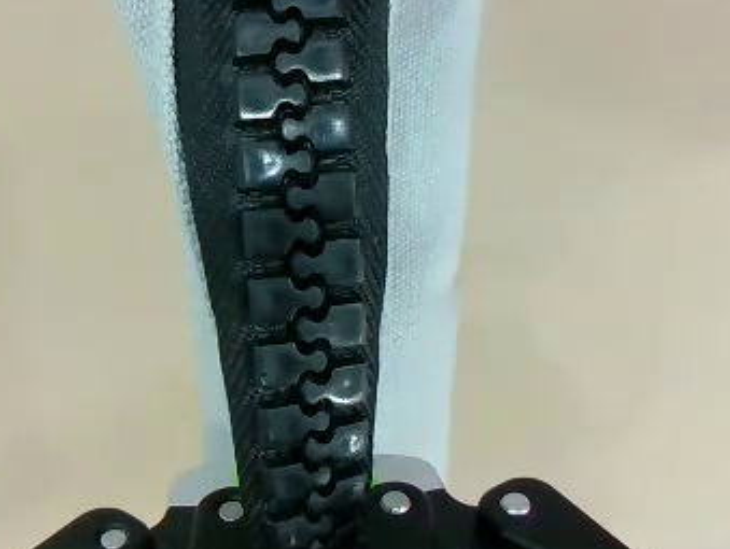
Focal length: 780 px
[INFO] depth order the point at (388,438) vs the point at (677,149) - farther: point at (677,149)
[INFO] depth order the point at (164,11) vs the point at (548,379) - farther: point at (548,379)
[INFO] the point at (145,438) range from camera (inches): 16.8
